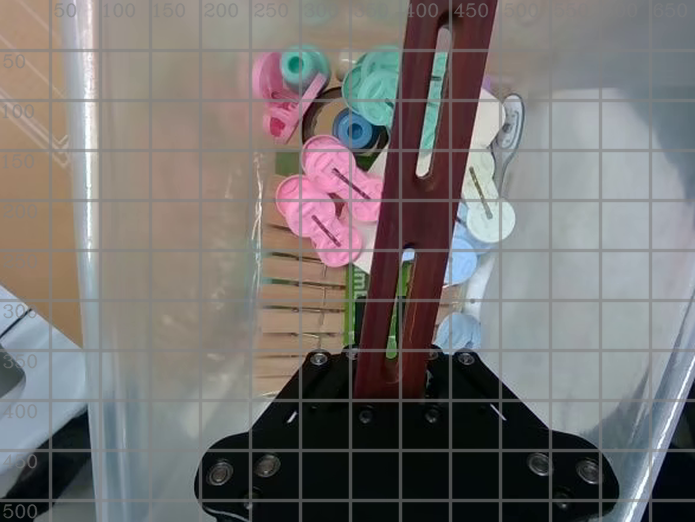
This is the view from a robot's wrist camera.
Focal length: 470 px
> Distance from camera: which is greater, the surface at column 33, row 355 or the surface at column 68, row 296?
Farther: the surface at column 33, row 355
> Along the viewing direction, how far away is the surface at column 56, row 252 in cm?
The surface at column 56, row 252 sits about 43.2 cm away.
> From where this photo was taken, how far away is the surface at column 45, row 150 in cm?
The surface at column 45, row 150 sits about 40.4 cm away.
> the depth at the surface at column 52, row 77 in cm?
38.7 cm, roughly.
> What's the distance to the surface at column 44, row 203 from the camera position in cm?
Around 41.8 cm.
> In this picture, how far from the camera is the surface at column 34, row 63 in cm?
38.2 cm.
